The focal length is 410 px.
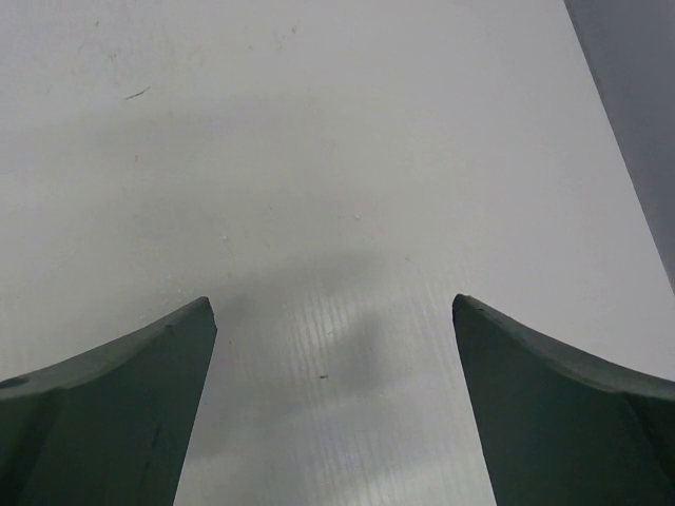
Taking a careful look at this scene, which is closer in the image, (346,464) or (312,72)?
(346,464)

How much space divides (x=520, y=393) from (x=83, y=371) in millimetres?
96

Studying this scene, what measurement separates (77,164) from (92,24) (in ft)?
0.257

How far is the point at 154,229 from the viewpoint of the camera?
20.0 centimetres

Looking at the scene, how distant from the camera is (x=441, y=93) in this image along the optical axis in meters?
0.244

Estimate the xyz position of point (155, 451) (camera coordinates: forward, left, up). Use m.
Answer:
(0.100, 0.045, -0.048)

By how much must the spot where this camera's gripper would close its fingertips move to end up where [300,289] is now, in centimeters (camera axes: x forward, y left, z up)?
(5.7, 1.8, 0.2)

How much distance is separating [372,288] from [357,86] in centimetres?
11.6

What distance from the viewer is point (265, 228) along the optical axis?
0.209 m

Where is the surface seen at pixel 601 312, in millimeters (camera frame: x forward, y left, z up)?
(235, -151, -31)

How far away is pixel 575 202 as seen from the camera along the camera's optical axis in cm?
24.6

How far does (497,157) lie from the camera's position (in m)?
0.242

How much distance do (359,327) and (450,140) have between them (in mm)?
121

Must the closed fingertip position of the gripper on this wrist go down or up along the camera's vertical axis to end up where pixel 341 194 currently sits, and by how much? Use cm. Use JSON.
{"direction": "up", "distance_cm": 5.2}

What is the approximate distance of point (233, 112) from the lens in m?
0.218

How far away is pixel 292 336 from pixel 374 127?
0.124 meters

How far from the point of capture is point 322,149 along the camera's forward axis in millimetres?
223

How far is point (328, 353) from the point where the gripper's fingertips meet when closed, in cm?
6.1

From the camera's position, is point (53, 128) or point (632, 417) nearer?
point (632, 417)

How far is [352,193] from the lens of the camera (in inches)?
8.71

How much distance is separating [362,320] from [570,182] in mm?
155

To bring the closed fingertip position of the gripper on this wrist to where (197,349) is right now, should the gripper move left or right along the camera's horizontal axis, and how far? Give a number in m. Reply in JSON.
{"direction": "left", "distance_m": 0.043}

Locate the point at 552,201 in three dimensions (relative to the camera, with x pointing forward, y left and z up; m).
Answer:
(0.243, -0.127, 0.034)

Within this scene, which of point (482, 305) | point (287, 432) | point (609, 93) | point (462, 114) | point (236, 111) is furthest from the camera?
point (609, 93)

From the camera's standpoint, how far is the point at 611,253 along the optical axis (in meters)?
0.244

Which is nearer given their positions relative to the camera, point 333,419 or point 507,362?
point 507,362

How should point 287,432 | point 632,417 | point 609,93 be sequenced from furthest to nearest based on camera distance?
point 609,93, point 287,432, point 632,417
